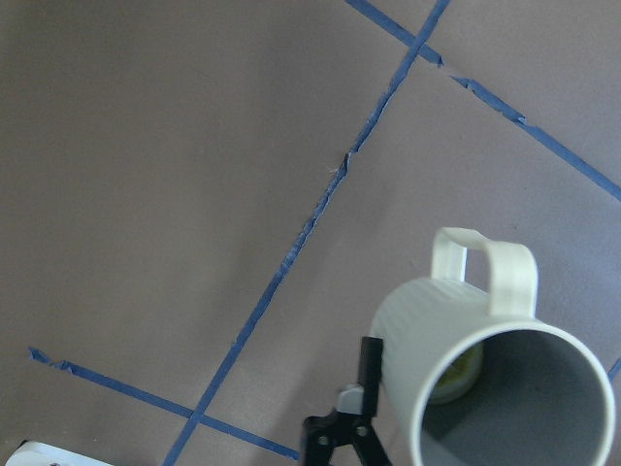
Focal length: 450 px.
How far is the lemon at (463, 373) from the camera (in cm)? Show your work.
Real span ≈ 3.8 cm
Edge pixels: (433, 404), (482, 355)
Apparent span = √((482 − 433)² + (404 − 355)²) = 69 px
Depth = focal length × real span / apparent span = 450 × 3.8 / 69 = 24.8 cm
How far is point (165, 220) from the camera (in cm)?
38.5
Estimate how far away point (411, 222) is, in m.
0.423
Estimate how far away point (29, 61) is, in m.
0.339
